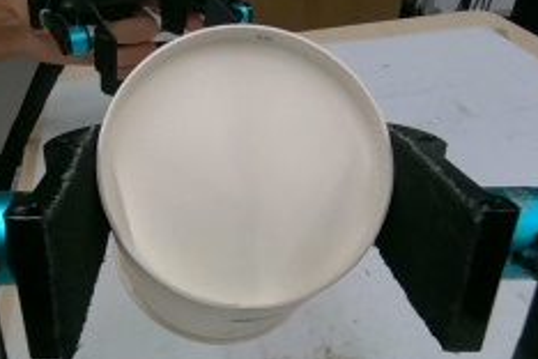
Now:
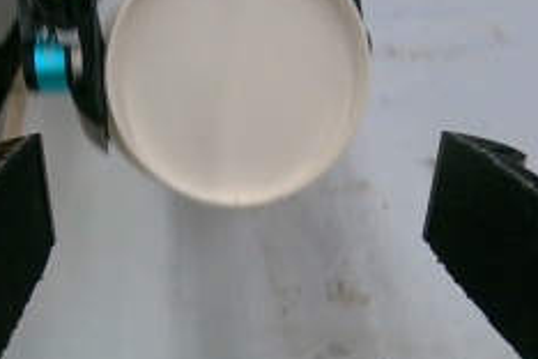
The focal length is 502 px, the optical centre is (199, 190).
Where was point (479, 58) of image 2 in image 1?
[447, 131]
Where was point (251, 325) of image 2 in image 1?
out of view
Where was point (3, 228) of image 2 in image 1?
on the gripper
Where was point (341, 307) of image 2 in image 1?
out of view
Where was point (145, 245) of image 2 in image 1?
[140, 323]
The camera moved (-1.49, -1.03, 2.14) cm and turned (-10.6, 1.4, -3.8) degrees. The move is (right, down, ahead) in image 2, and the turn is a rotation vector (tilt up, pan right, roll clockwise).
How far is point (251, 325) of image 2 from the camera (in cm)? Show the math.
Same point in image 1: out of view, so can't triangulate
Depth ~ 24.4 cm
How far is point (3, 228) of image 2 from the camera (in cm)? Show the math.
Same point in image 1: it moves with the camera, so can't triangulate
Depth ~ 8.1 cm
